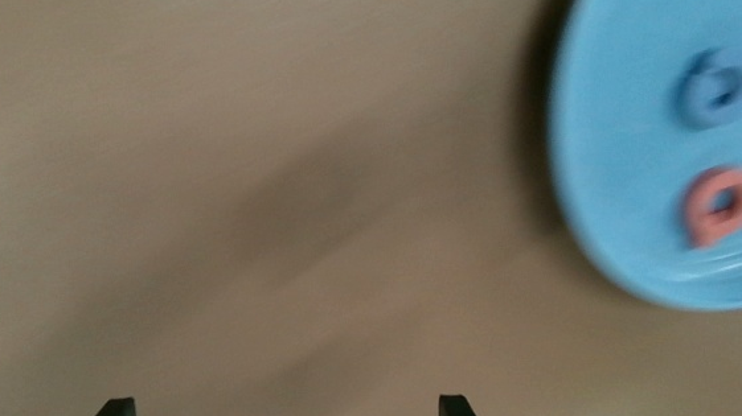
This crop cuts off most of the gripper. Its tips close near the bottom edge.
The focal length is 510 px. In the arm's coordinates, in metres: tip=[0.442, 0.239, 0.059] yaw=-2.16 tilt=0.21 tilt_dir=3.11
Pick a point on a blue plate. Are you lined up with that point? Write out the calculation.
Blue plate: at (636, 124)
Where the gripper would land: (278, 313)
Gap right in the picture ~ 0.157 m
Gap up in the picture ~ 0.078 m
Picture right, in the arm's axes = (cos(yaw), sin(yaw)) = (cos(-2.16), sin(-2.16)) = (-0.556, -0.831)
Picture up, in the arm's axes = (-sin(yaw), cos(yaw)) = (0.831, -0.556)
Move = gap right * picture right + gap up * picture up = 0.157 * (-0.556, -0.831) + 0.078 * (0.831, -0.556) = (-0.022, -0.174) m
Target = tip + move = (0.442, 0.239) + (-0.022, -0.174) = (0.420, 0.065) m
Length of the move = sqrt((-0.022)**2 + (-0.174)**2) = 0.175 m
Lined up (within 0.02 m)? 0.175 >= 0.02, so no
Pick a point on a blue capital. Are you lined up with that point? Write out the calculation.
Blue capital: at (705, 86)
Where the gripper would land: (278, 313)
Gap right in the picture ~ 0.185 m
Gap up in the picture ~ 0.095 m
Picture right, in the arm's axes = (cos(yaw), sin(yaw)) = (cos(-2.16), sin(-2.16)) = (-0.556, -0.831)
Picture up, in the arm's axes = (-sin(yaw), cos(yaw)) = (0.831, -0.556)
Move = gap right * picture right + gap up * picture up = 0.185 * (-0.556, -0.831) + 0.095 * (0.831, -0.556) = (-0.024, -0.207) m
Target = tip + move = (0.442, 0.239) + (-0.024, -0.207) = (0.418, 0.032) m
Length of the move = sqrt((-0.024)**2 + (-0.207)**2) = 0.208 m
Lined up (within 0.02 m)? 0.208 >= 0.02, so no
